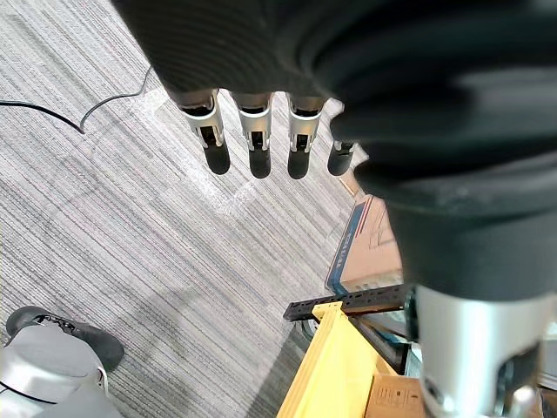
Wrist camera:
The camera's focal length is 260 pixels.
range to the spot at pixel column 161, row 205: 637 millimeters
range to the grey carpet located at column 130, row 226: 588 millimeters
closer: the spot at pixel column 110, row 382 or the spot at pixel column 240, row 192: the spot at pixel column 110, row 382
depth to the spot at pixel column 341, row 83: 55 millimeters
the spot at pixel column 244, row 335 z distance from camera: 654 millimeters
the spot at pixel column 120, row 126 distance to camera: 639 millimeters
